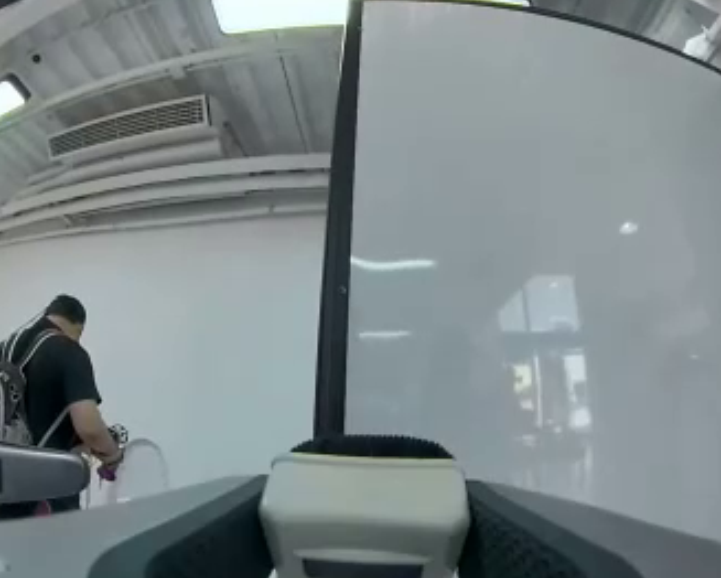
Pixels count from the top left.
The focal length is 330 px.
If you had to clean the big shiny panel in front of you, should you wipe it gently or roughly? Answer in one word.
Gently

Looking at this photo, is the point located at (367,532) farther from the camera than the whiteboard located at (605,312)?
no

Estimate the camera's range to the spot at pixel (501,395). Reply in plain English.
The image puts the spot at pixel (501,395) at a depth of 20.8 cm.

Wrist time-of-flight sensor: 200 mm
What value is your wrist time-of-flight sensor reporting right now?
My wrist time-of-flight sensor is reporting 200 mm.

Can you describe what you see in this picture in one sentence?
A large, glossy pale panel with a dark frame fills the right side, while a person in a black shirt wearing a backpack stands at the left in a white-walled room, with part of my gripper at the bottom.

